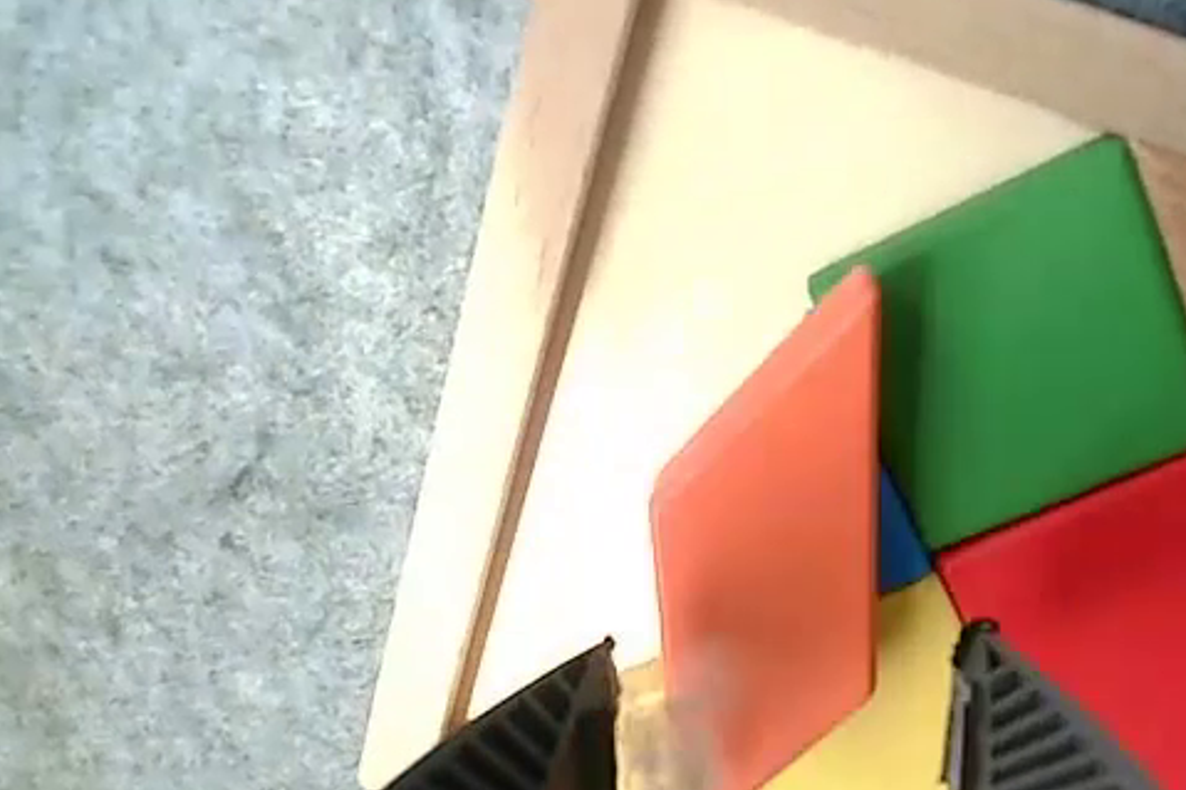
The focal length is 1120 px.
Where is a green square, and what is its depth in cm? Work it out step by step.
Position in the image: (1031, 340)
Edges: (962, 203), (1089, 488)
Span in the image = sqrt((1089 - 962)**2 + (488 - 203)**2) = 312 px
True span ~ 3.5 cm
Depth = focal length * true span / span in the image = 1120 * 3.5 / 312 = 12.6 cm
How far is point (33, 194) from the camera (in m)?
0.14
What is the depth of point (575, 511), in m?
0.14
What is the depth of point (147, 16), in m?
0.13
